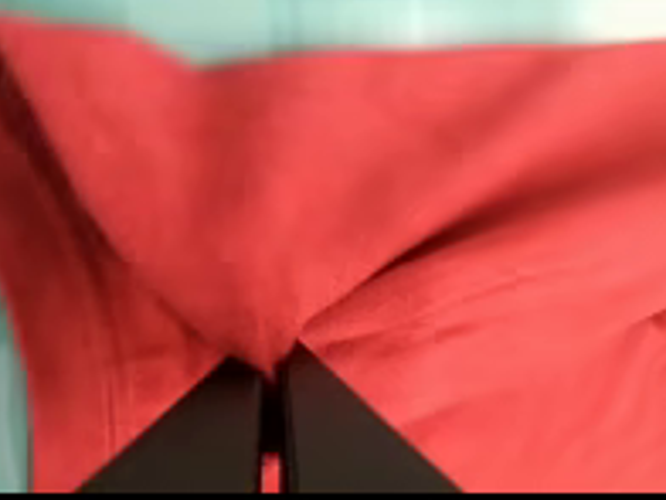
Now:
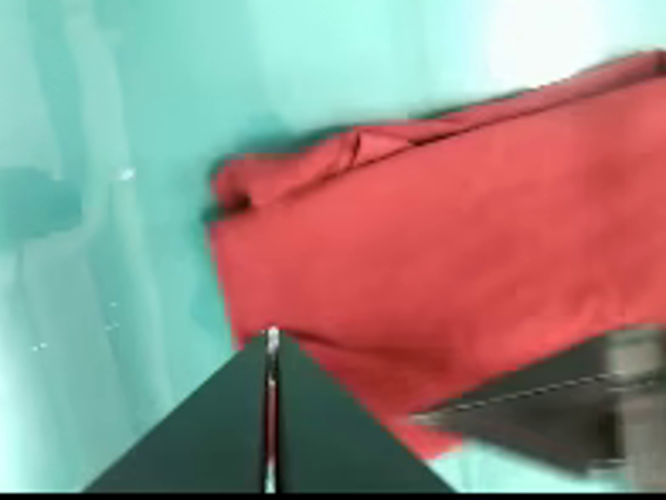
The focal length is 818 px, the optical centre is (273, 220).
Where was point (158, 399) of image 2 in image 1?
out of view
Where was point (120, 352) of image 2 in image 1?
out of view
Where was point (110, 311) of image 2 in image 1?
out of view
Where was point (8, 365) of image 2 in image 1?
out of view
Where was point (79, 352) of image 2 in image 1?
out of view
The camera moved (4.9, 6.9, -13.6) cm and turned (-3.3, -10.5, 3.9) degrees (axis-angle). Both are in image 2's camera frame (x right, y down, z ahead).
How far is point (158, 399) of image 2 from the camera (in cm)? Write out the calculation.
In image 1: out of view, so can't triangulate
Depth by eye ≈ 39.5 cm
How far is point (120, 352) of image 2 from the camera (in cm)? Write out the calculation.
In image 1: out of view, so can't triangulate
Depth by eye ≈ 38.5 cm
